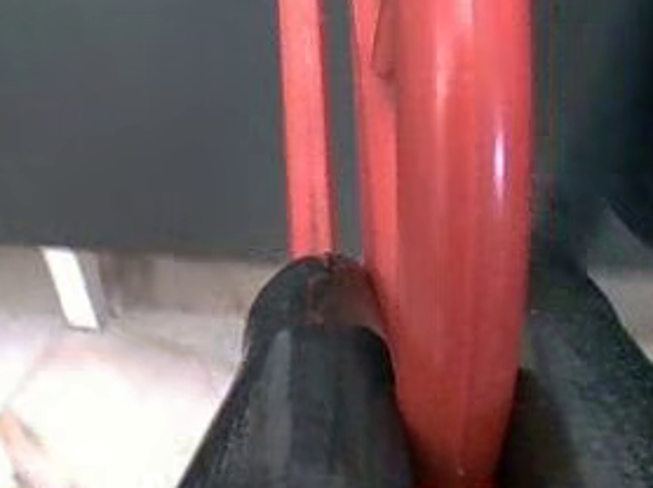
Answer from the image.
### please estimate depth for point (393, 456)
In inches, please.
2.4 inches

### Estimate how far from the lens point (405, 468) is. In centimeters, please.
6.2 centimeters

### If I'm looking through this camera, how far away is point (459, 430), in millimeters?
65 millimeters

